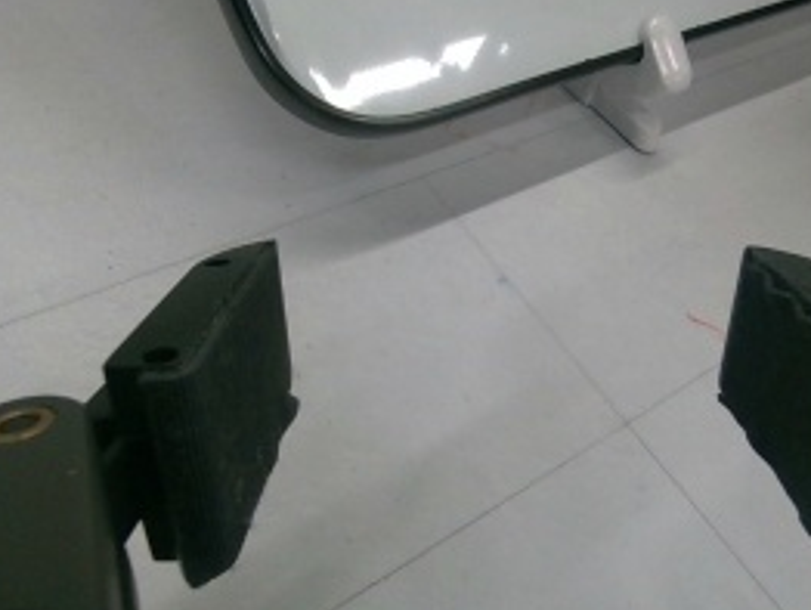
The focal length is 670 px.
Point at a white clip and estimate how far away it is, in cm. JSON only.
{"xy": [620, 91], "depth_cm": 21.0}
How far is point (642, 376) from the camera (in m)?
0.171
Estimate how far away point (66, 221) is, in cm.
16.8
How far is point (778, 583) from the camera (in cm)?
14.6
